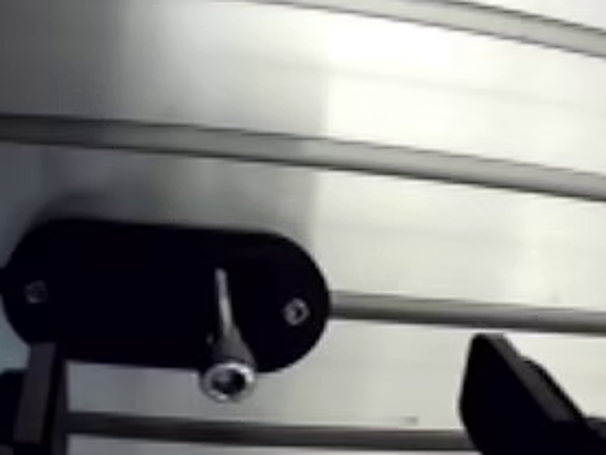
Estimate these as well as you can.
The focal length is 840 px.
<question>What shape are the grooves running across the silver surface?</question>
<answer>They are long, narrow strips that look slightly curved in the photo.</answer>
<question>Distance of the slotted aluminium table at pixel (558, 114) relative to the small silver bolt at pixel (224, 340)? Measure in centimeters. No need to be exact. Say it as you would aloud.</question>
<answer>Fourteen centimetres.</answer>
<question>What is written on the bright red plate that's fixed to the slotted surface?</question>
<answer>The plate is black, not red, and no writing is visible.</answer>
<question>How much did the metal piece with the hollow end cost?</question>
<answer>Can't tell from the photo.</answer>
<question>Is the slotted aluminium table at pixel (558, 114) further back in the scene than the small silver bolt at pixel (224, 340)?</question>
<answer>Yes.</answer>
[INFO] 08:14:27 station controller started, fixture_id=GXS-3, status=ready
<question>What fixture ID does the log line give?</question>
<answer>The log line gives the fixture ID as GXS-3.</answer>
